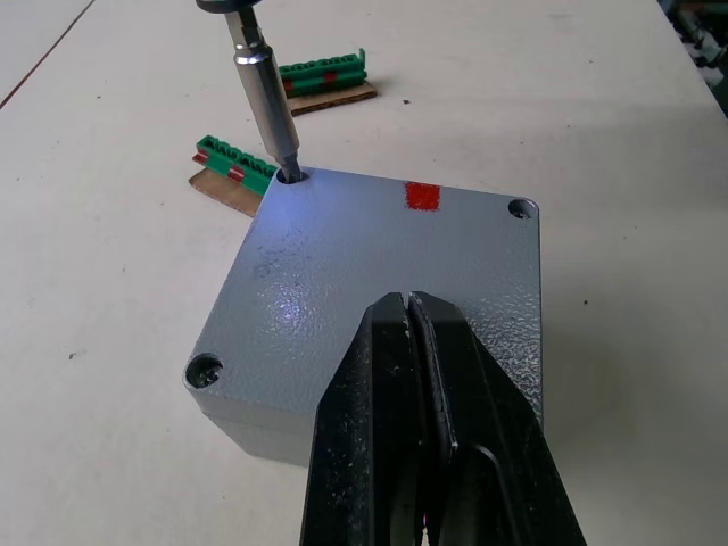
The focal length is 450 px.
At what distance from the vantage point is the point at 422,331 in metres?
0.086

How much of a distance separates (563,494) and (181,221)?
18.0 centimetres

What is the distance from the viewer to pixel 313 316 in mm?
106

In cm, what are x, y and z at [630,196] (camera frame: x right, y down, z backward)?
(12.1, -3.4, -20.2)

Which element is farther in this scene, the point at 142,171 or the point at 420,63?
the point at 420,63

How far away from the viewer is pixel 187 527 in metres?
0.128

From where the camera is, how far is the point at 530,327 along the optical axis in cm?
10.0

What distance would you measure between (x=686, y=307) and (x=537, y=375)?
0.117 meters

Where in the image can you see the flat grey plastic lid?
[377,296]

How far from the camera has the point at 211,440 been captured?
0.142 meters

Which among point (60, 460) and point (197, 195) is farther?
point (197, 195)

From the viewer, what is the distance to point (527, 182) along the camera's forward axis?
8.14 inches

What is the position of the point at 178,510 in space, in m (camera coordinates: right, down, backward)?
(-0.055, 0.070, -0.131)

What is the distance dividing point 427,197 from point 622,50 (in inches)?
9.09

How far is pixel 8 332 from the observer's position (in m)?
0.163

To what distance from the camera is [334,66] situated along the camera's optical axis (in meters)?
0.229

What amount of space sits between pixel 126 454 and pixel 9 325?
0.239 ft

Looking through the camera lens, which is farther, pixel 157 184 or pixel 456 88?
pixel 456 88
